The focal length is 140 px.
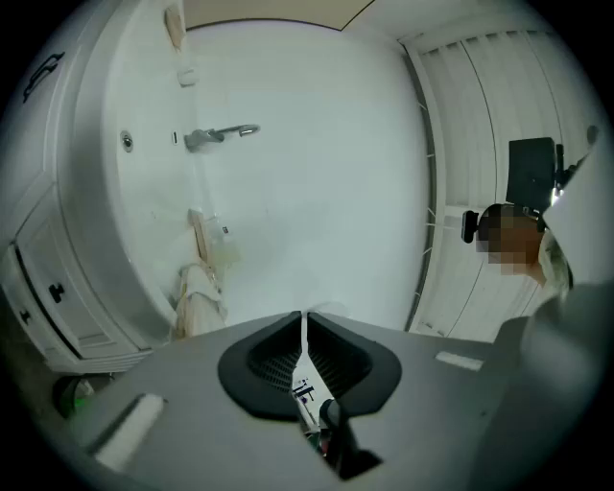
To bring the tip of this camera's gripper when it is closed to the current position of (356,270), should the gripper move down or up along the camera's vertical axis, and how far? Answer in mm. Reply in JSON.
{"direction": "down", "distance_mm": 139}

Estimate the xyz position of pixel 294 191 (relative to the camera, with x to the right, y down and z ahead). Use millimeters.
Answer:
(-57, -241, 639)

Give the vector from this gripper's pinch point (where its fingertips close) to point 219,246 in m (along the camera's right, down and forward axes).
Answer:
(-0.318, -0.042, 0.359)

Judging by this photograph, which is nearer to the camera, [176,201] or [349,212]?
[176,201]

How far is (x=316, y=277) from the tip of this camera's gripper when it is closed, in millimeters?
734

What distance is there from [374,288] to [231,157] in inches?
52.05

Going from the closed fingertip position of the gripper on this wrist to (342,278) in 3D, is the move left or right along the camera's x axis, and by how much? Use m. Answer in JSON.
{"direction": "right", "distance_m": 0.235}

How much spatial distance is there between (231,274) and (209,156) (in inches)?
19.90

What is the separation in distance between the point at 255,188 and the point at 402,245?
1297 mm

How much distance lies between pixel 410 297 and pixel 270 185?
2184 mm

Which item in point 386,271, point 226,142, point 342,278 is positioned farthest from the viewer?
point 386,271

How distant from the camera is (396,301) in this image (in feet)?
4.850

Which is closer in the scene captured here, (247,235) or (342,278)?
(247,235)

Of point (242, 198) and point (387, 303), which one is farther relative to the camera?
point (387, 303)

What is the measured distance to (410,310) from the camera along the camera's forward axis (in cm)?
186.3

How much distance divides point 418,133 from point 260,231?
1.645 meters

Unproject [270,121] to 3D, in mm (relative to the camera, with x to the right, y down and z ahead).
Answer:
(-156, -526, 501)

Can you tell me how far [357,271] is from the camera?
3.234 feet

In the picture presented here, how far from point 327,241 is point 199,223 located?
2.005 ft

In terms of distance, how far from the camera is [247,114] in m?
0.452

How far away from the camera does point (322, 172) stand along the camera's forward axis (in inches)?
26.59

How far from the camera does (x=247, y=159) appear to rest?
1.692 ft

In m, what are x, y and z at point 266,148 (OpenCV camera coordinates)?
(-0.170, -0.403, 0.533)

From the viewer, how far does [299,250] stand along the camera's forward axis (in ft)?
2.408

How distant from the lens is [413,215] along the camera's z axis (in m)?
1.169

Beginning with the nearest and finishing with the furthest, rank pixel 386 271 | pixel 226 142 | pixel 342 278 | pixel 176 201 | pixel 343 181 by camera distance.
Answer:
1. pixel 176 201
2. pixel 226 142
3. pixel 343 181
4. pixel 342 278
5. pixel 386 271

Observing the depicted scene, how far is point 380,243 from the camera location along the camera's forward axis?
1.026m
